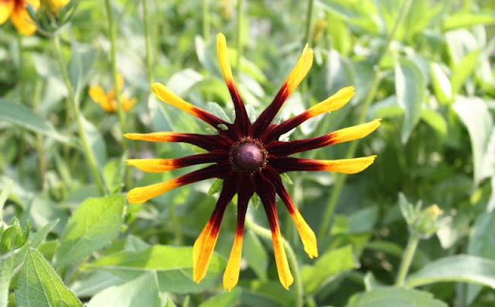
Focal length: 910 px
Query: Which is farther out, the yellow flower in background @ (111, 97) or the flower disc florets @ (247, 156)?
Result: The yellow flower in background
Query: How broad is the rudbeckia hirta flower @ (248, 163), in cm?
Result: 9.6 cm
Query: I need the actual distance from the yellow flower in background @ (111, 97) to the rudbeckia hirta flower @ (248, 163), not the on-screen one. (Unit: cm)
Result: 26.3 cm
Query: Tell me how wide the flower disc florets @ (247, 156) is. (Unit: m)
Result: 0.014 m
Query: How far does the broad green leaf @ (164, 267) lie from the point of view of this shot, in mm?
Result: 398 mm
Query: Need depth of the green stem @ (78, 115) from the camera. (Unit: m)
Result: 0.449 m
